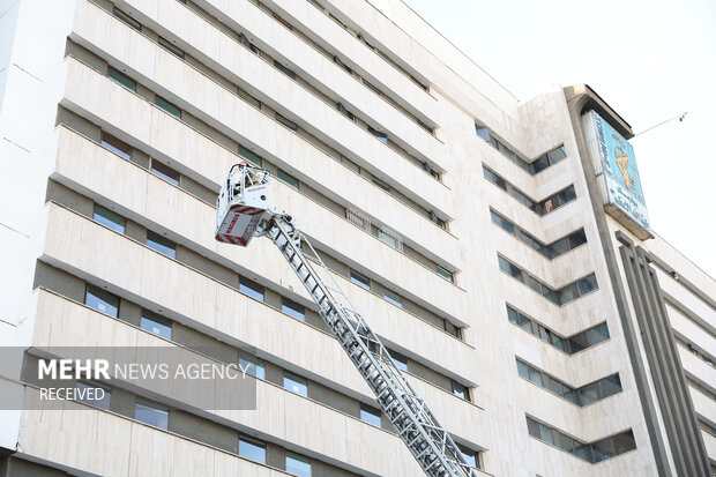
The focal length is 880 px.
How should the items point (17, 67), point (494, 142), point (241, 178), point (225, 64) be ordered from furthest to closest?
point (494, 142), point (225, 64), point (17, 67), point (241, 178)

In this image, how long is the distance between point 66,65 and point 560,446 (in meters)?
31.9

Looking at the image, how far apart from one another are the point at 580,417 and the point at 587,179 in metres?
16.1

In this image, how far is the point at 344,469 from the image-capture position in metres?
35.4

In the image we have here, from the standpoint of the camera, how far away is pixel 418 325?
1693 inches

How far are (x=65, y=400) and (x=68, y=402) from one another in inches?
5.3

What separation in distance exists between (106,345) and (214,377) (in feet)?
14.7

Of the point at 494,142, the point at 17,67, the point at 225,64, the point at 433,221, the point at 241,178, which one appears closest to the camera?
the point at 241,178

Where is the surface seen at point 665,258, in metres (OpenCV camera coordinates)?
(23.37, 1.49, 66.75)

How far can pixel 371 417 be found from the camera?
38.2 m

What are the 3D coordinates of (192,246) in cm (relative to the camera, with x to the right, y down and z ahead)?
(-649, 32, 3441)

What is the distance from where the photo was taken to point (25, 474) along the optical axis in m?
25.4

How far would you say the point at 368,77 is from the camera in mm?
50844

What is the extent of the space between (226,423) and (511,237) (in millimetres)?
27622

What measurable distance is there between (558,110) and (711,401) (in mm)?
22910

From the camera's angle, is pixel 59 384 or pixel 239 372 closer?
pixel 59 384

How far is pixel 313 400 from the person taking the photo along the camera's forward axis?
35625 mm

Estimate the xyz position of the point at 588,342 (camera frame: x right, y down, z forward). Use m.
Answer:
(13.78, 6.22, 52.59)

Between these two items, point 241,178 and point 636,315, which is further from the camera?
point 636,315

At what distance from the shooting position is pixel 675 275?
220ft

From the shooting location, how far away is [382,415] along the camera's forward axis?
39.0 metres

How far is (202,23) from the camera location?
40906 millimetres

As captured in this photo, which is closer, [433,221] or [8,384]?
[8,384]
